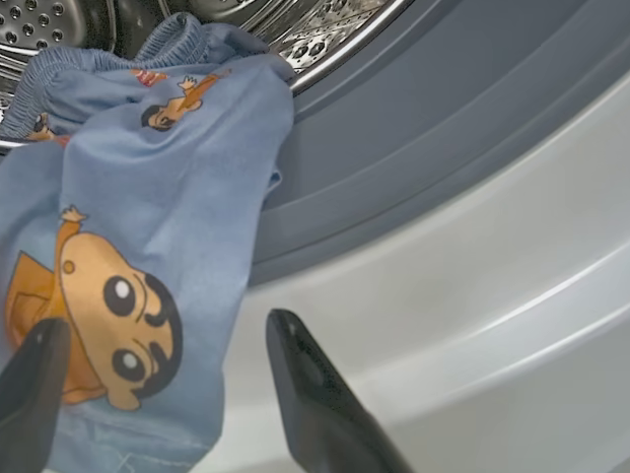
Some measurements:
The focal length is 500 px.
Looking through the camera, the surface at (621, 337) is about 20.5 centimeters away.
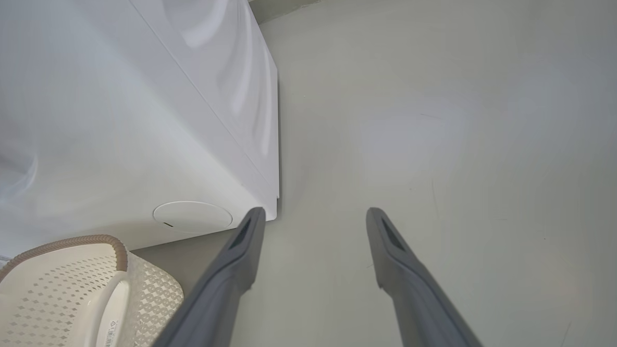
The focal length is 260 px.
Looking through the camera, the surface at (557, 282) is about 26.1 centimeters away.
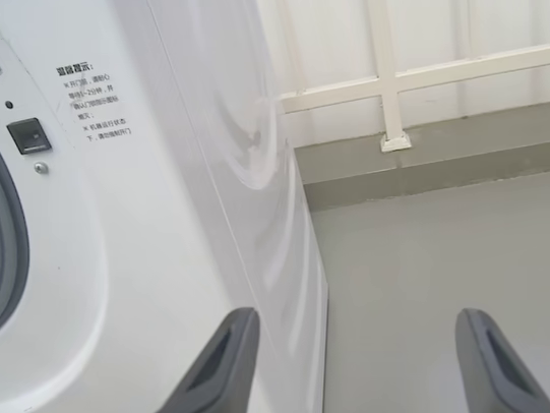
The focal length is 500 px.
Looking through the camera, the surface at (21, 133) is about 35.5 centimeters away.
